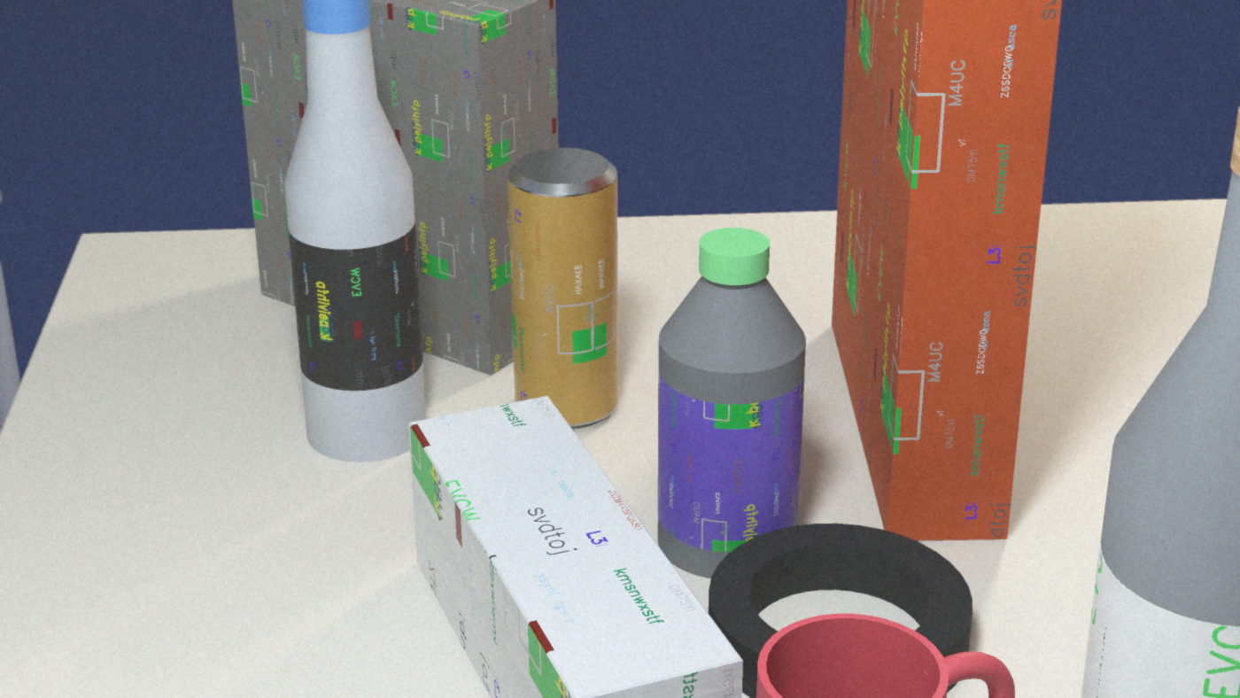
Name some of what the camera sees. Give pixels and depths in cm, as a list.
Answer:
- can (565, 282): 97.7 cm

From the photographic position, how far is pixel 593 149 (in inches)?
122.76

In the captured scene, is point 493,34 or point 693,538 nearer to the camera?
point 693,538

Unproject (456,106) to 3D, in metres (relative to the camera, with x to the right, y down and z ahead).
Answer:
(-0.081, -0.120, 1.008)

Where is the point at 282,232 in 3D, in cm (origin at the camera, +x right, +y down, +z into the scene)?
(-18.7, -6.5, 112.3)

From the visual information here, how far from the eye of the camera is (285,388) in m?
1.059

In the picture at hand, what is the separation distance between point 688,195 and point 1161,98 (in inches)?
34.26

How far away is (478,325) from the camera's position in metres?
1.060

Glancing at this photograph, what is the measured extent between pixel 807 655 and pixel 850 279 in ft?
1.073

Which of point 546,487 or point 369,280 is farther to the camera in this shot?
point 369,280

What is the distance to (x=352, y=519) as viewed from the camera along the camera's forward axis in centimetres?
94.7

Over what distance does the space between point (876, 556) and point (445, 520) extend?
0.188 metres

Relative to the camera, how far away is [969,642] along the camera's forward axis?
843mm

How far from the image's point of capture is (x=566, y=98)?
3.310 metres

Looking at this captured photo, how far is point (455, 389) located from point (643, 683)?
0.367 m

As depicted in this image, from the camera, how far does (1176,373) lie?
613 millimetres

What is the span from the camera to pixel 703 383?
858mm
